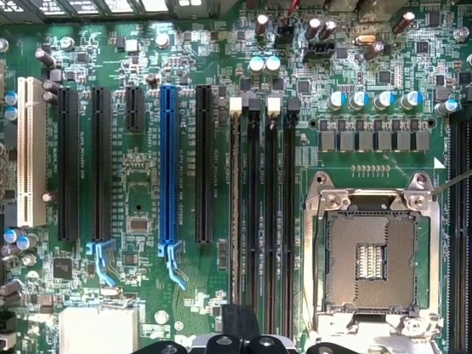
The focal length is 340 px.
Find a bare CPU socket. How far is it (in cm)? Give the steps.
Location: (371, 262)
Opposite edges: (371, 212), (371, 311)
Span in pixels = 311 - 212 = 99 px
True span ≈ 5.7 cm
Distance = focal length × true span / span in pixels = 340 × 5.7 / 99 = 19.6 cm
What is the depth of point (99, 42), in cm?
20.2
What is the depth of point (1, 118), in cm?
20.6
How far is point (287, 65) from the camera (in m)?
0.20
